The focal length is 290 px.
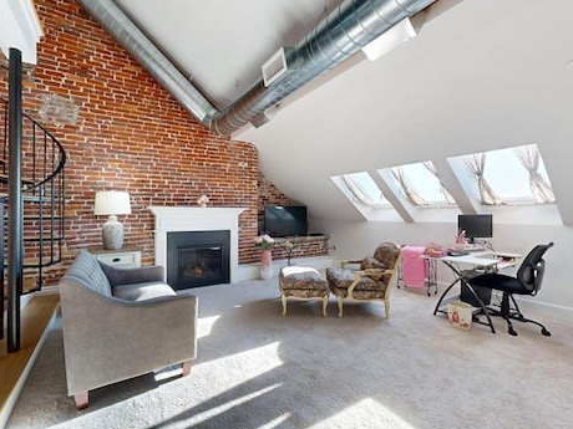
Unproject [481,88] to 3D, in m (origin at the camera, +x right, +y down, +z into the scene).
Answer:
(1.68, -1.11, 2.77)

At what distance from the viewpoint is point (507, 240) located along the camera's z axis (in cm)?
434

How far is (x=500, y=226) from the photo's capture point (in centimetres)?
442

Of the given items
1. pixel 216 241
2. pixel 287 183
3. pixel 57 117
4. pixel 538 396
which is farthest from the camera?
pixel 287 183

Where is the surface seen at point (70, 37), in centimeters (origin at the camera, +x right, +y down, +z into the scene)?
(-299, -243, 364)

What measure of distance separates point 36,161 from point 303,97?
3487mm

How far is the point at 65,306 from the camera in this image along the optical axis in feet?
5.11

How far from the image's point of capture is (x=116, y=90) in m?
3.96

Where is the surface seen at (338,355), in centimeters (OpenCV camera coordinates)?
(42, 121, 255)

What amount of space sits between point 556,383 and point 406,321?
49.7 inches

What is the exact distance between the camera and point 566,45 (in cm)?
222

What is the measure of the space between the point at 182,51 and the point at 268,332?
3677 millimetres

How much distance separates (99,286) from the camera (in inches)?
85.1

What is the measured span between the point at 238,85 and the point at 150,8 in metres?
1.36

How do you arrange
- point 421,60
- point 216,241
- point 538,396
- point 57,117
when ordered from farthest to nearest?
point 216,241
point 57,117
point 421,60
point 538,396

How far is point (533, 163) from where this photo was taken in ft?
12.5

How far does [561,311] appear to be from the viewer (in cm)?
383

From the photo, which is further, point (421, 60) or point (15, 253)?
point (421, 60)

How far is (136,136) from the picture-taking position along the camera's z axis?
4.10 m

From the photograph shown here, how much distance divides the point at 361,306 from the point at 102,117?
14.4 feet

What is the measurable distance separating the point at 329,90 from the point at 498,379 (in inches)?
116

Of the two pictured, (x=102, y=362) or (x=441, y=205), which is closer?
(x=102, y=362)

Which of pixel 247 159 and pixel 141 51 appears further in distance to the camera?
pixel 247 159
